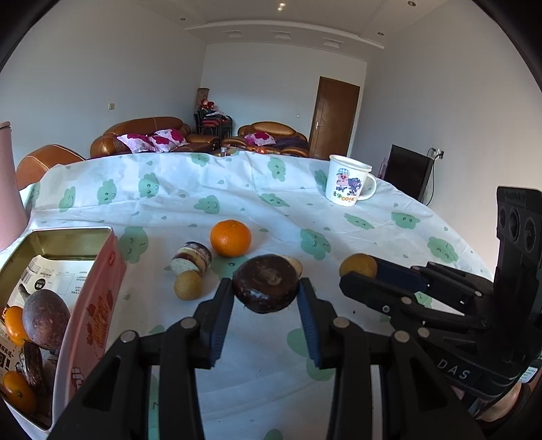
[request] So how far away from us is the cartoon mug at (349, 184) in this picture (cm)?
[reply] 40.4
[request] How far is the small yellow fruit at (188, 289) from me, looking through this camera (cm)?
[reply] 16.3
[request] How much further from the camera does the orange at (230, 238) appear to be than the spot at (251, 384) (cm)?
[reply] 10.6
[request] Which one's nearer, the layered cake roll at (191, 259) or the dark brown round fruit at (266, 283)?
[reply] dark brown round fruit
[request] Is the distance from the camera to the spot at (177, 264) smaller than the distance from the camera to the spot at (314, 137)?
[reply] Yes.
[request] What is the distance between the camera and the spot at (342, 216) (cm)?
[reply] 38.3
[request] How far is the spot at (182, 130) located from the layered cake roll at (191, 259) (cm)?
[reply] 370.6
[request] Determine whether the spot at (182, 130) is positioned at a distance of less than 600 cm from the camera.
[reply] Yes.
